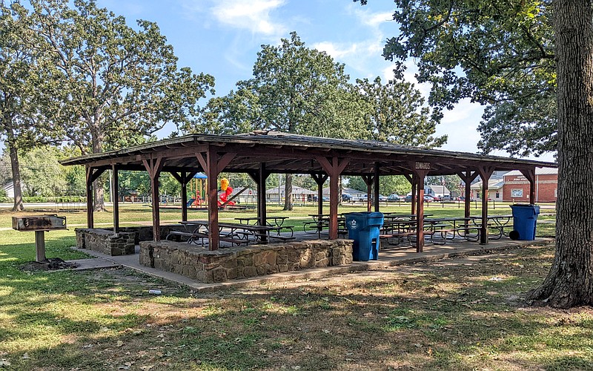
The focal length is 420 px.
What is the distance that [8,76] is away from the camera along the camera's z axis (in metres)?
26.4

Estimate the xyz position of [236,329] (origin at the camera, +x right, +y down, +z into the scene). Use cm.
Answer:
(-68, 163, 481)

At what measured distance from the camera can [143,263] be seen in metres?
8.95

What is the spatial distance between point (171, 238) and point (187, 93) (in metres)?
19.1

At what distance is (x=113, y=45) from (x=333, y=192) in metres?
24.4

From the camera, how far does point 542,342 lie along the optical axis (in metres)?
4.29

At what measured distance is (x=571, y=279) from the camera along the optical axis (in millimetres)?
5496

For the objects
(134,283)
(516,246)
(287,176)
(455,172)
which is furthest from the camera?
(287,176)

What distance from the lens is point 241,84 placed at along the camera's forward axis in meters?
32.4

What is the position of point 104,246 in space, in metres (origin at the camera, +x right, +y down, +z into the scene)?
(-4.86, 1.54, 10.73)

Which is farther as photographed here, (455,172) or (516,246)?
(455,172)

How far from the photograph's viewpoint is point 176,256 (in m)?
8.05

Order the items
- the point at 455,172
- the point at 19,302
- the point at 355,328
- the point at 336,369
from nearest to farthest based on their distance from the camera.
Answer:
the point at 336,369
the point at 355,328
the point at 19,302
the point at 455,172

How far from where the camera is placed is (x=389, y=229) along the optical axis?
36.9ft

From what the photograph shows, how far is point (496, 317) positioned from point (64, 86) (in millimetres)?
28275

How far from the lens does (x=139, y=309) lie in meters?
5.67

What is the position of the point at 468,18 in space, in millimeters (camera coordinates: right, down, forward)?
(4572, -4414, 11266)

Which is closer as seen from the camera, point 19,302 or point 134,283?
point 19,302

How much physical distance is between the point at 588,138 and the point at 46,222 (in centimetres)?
961

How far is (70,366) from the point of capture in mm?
3811

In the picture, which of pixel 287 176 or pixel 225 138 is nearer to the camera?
pixel 225 138

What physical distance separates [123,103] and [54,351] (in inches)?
1064

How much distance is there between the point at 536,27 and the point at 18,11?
29138 millimetres
